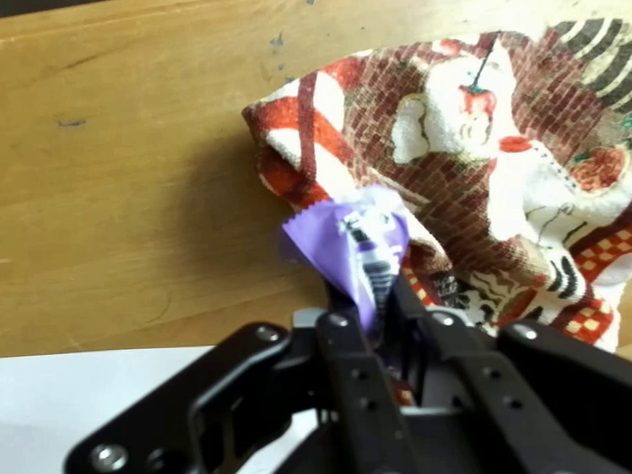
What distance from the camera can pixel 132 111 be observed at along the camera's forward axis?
0.277 meters

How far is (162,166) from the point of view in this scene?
0.285m

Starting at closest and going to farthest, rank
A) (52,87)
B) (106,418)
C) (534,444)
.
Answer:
1. (534,444)
2. (52,87)
3. (106,418)

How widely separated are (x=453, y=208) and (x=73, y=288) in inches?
9.01

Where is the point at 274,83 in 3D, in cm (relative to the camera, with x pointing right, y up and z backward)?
(-2.6, 9.2, -29.7)

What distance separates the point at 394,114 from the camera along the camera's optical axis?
291mm

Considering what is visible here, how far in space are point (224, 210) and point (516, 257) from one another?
0.580 feet

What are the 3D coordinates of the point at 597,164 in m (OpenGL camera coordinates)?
(0.175, 0.045, -0.325)

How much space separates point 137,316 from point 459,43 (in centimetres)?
25.4

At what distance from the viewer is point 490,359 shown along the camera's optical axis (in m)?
0.106

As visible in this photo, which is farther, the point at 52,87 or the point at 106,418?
the point at 106,418

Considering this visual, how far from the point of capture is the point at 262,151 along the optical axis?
254mm

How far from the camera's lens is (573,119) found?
32.4 cm

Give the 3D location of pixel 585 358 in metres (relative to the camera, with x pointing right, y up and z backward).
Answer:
(0.059, -0.027, -0.115)

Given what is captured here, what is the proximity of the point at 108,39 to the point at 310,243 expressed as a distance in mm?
204

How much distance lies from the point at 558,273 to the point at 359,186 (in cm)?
14.6

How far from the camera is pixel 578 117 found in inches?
12.77

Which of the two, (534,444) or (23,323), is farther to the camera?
(23,323)

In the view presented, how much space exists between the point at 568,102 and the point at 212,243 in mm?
237

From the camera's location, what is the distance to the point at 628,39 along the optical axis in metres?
0.326

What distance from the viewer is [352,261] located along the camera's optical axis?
0.145m

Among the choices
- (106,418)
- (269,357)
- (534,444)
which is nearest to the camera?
(534,444)

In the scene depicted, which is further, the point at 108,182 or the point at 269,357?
the point at 108,182
